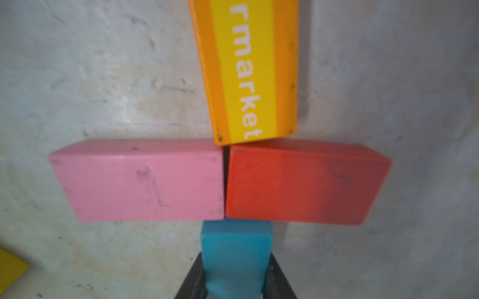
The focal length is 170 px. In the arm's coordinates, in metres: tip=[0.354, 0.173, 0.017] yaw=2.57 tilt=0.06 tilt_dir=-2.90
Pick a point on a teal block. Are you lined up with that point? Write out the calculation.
Teal block: at (237, 242)
Going straight down, the gripper lands at: (237, 252)
Error right in the image: about -0.002 m
Error up in the image: about 0.026 m
Image right, in the arm's axes = (cos(yaw), sin(yaw)) = (cos(2.57), sin(2.57)) = (-0.841, 0.541)
Image up, in the arm's axes = (-sin(yaw), cos(yaw)) = (-0.541, -0.841)
Move = error right * image right + error up * image up = -0.002 * (-0.841, 0.541) + 0.026 * (-0.541, -0.841) = (-0.012, -0.023) m
New position = tip + move = (0.354, 0.173) + (-0.012, -0.023) = (0.342, 0.150) m
Distance to move = sqrt((-0.012)^2 + (-0.023)^2) = 0.026 m
Lined up (within 0.02 m)? 0.026 >= 0.02, so no
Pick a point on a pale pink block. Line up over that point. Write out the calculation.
Pale pink block: at (123, 180)
Going straight down, the gripper lands at: (237, 252)
Error right in the image: about -0.044 m
Error up in the image: about 0.051 m
Image right, in the arm's axes = (cos(yaw), sin(yaw)) = (cos(2.57), sin(2.57)) = (-0.841, 0.541)
Image up, in the arm's axes = (-sin(yaw), cos(yaw)) = (-0.541, -0.841)
Move = error right * image right + error up * image up = -0.044 * (-0.841, 0.541) + 0.051 * (-0.541, -0.841) = (0.009, -0.067) m
New position = tip + move = (0.354, 0.173) + (0.009, -0.067) = (0.363, 0.106) m
Distance to move = sqrt(0.009^2 + (-0.067)^2) = 0.068 m
Lined up already (within 0.02 m)? 0.068 >= 0.02, so no
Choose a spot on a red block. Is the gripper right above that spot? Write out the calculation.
Red block: at (301, 181)
Going straight down, the gripper lands at: (237, 252)
Error right in the image: about 0.023 m
Error up in the image: about 0.051 m
Image right, in the arm's axes = (cos(yaw), sin(yaw)) = (cos(2.57), sin(2.57)) = (-0.841, 0.541)
Image up, in the arm's axes = (-sin(yaw), cos(yaw)) = (-0.541, -0.841)
Move = error right * image right + error up * image up = 0.023 * (-0.841, 0.541) + 0.051 * (-0.541, -0.841) = (-0.047, -0.030) m
New position = tip + move = (0.354, 0.173) + (-0.047, -0.030) = (0.307, 0.143) m
Distance to move = sqrt((-0.047)^2 + (-0.030)^2) = 0.056 m
Lined up (within 0.02 m)? 0.056 >= 0.02, so no
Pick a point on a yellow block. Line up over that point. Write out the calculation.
Yellow block: at (262, 99)
Going straight down, the gripper lands at: (237, 252)
Error right in the image: about 0.007 m
Error up in the image: about 0.078 m
Image right, in the arm's axes = (cos(yaw), sin(yaw)) = (cos(2.57), sin(2.57)) = (-0.841, 0.541)
Image up, in the arm's axes = (-sin(yaw), cos(yaw)) = (-0.541, -0.841)
Move = error right * image right + error up * image up = 0.007 * (-0.841, 0.541) + 0.078 * (-0.541, -0.841) = (-0.048, -0.062) m
New position = tip + move = (0.354, 0.173) + (-0.048, -0.062) = (0.306, 0.111) m
Distance to move = sqrt((-0.048)^2 + (-0.062)^2) = 0.078 m
Lined up already (within 0.02 m)? 0.078 >= 0.02, so no
